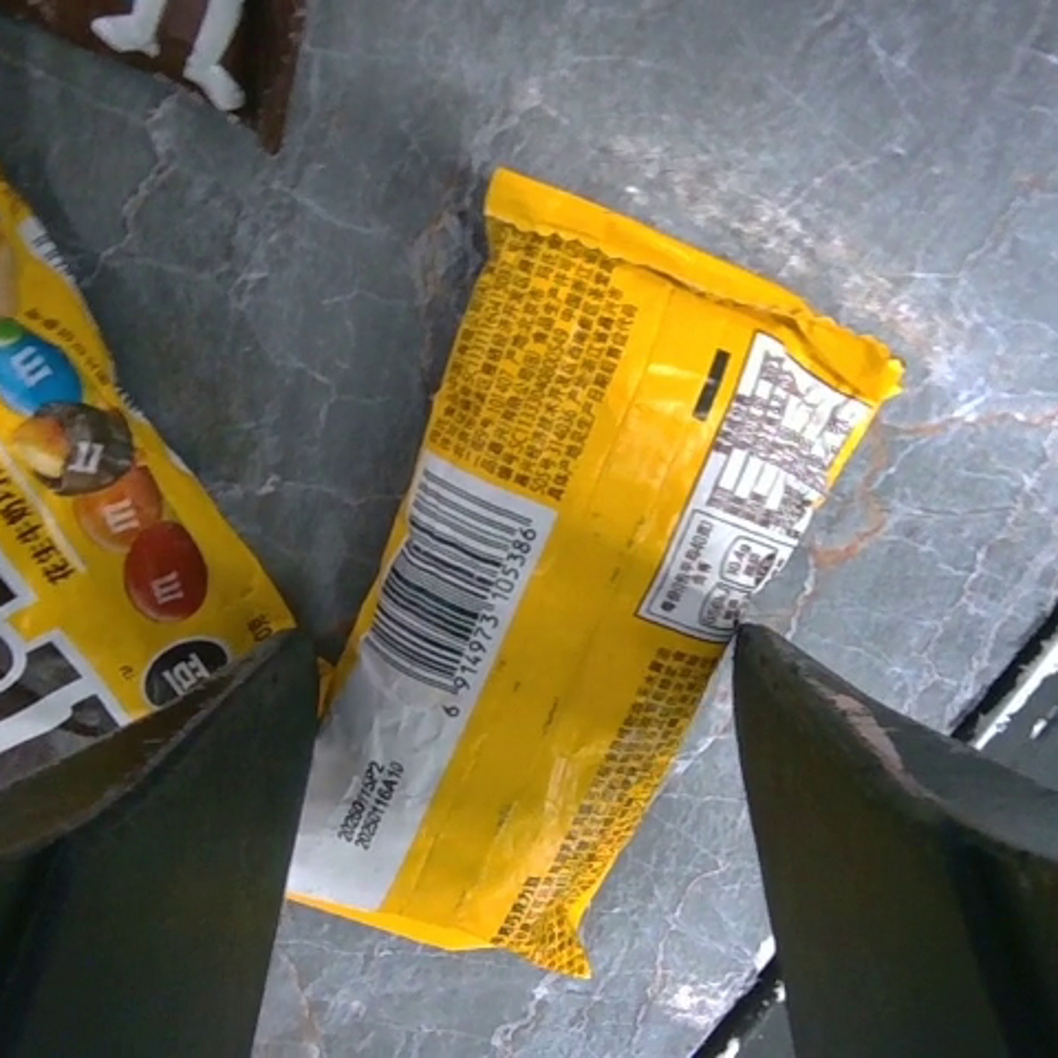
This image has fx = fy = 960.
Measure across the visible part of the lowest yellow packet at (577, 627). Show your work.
Actual span: about 10.9 cm
Edge pixels: (469, 946), (705, 253)
Span in the image = sqrt((705 - 469)^2 + (946 - 253)^2) = 732 px
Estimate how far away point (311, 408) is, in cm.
14.1
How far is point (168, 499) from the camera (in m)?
0.130
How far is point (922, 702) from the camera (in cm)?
17.0
